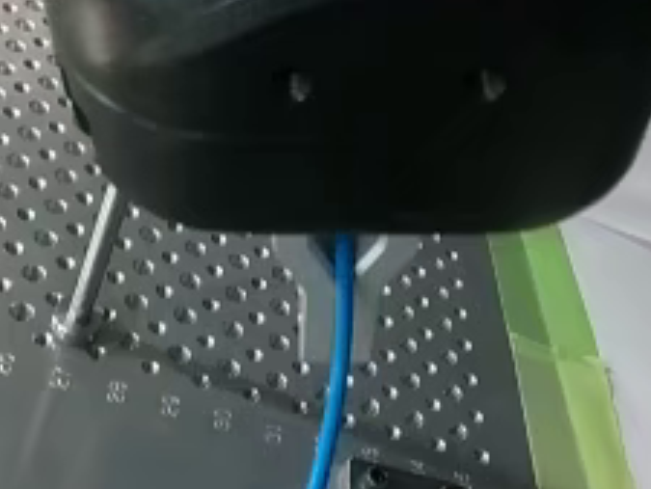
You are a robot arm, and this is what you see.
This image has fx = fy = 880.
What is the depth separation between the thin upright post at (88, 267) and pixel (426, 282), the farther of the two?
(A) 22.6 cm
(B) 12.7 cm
(B) 12.7 cm
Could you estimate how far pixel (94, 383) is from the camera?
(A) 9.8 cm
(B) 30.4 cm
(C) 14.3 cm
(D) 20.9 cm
(B) 30.4 cm
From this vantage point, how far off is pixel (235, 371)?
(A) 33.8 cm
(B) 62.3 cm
(A) 33.8 cm
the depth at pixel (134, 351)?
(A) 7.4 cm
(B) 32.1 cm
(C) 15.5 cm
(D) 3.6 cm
(B) 32.1 cm
